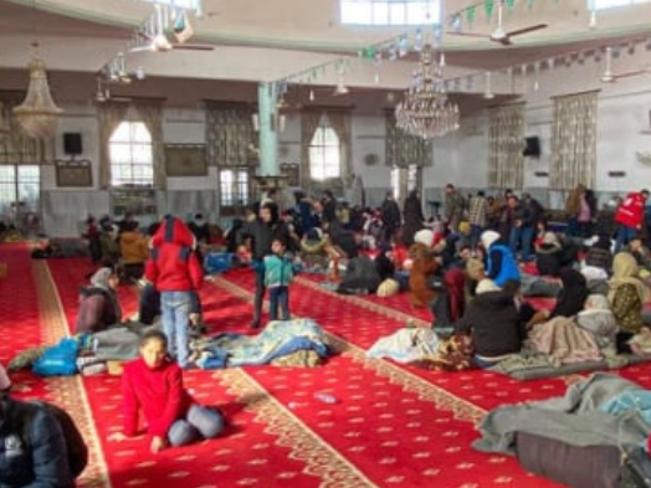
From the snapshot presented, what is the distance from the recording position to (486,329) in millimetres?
5931

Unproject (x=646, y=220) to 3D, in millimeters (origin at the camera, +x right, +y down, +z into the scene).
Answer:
(5859, -424, 13190)

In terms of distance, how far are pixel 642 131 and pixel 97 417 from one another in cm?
1352

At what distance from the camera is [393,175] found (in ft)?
70.8

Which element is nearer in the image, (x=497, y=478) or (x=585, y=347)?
(x=497, y=478)

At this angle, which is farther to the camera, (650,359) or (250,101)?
(250,101)

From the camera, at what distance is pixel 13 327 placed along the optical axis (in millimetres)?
7887

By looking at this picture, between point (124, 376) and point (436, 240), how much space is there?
6.44 m

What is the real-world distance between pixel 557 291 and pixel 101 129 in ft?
41.2

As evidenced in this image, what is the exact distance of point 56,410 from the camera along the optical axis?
11.0 ft

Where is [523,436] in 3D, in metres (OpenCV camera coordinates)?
(1.06, 1.03, 3.88)

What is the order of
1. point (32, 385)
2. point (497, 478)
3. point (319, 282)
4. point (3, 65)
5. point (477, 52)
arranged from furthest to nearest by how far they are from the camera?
point (477, 52) > point (3, 65) > point (319, 282) > point (32, 385) > point (497, 478)

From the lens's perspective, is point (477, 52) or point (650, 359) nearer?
point (650, 359)

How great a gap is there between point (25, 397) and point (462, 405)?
318cm

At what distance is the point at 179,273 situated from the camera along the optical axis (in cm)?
602

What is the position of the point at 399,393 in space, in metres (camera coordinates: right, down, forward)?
(0.55, 1.10, 5.37)

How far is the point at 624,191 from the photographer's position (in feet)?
51.6

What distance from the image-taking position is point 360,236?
14395 mm

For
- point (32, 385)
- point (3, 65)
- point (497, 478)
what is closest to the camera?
point (497, 478)

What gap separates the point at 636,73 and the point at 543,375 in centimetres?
1164

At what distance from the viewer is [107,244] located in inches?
472

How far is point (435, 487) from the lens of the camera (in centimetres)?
370

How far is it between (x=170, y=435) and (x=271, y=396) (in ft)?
3.64
